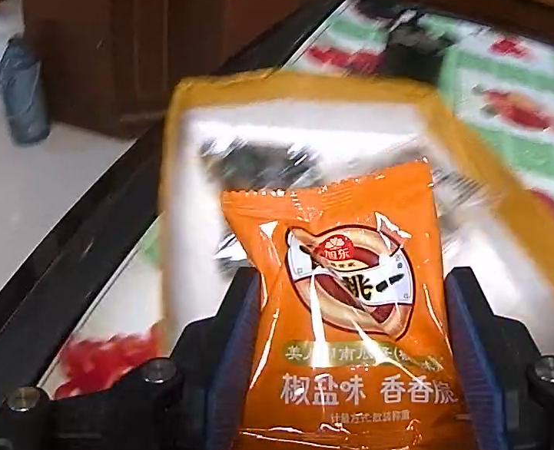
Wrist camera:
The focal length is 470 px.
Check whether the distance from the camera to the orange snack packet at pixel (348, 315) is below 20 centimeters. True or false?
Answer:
true
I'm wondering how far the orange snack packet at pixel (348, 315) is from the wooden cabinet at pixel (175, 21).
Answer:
The distance is about 147.3 centimeters.
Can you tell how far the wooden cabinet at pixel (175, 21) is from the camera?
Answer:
That's 138.5 centimeters.
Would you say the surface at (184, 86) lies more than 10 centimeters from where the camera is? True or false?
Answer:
true
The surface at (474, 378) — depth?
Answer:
8.6 centimeters or so.
